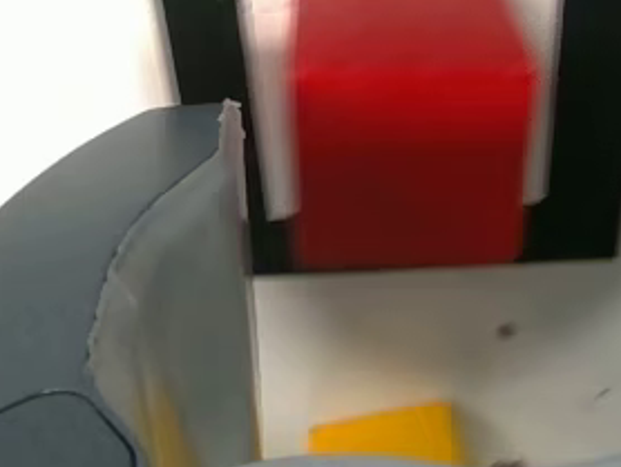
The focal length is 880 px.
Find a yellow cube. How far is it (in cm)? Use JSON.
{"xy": [383, 430], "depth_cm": 23.8}
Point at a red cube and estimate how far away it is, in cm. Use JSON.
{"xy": [405, 117], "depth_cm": 14.0}
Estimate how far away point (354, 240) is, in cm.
15.4
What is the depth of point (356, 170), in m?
0.146
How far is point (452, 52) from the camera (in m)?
0.141
